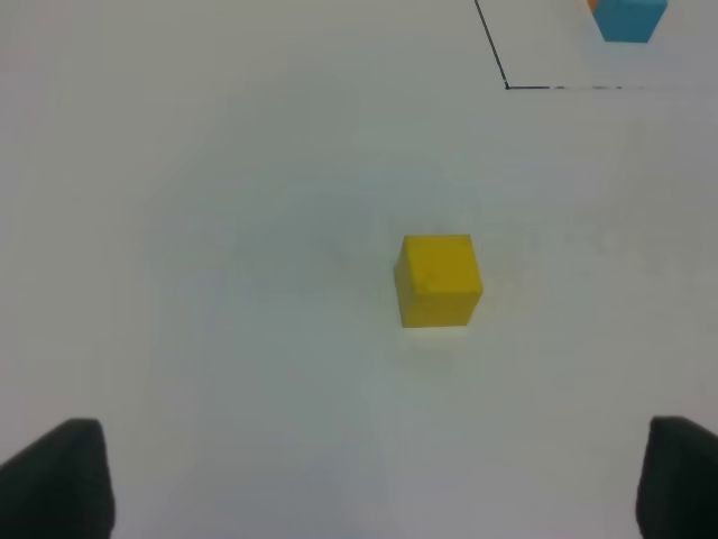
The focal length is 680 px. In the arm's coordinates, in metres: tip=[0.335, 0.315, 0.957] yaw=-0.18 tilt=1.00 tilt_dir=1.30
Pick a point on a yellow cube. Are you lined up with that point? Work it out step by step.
Yellow cube: pixel (438, 282)
Going straight down, the gripper lands: below the picture
Offset right in the picture ≈ 0.065 m
Offset up in the picture ≈ 0.160 m
Picture right, in the arm's axes = (cos(yaw), sin(yaw)) = (cos(-0.18), sin(-0.18)) = (0.984, -0.179)
Picture up, in the arm's axes = (-sin(yaw), cos(yaw)) = (0.179, 0.984)
Move = offset right × picture right + offset up × picture up = 0.065 × (0.984, -0.179) + 0.160 × (0.179, 0.984) = (0.093, 0.146) m
New position = tip + move = (0.335, 0.315) + (0.093, 0.146) = (0.428, 0.461) m
Distance to move = √(0.093² + 0.146²) = 0.173 m
Lined up (within 0.02 m)? 0.173 ≥ 0.02, so no
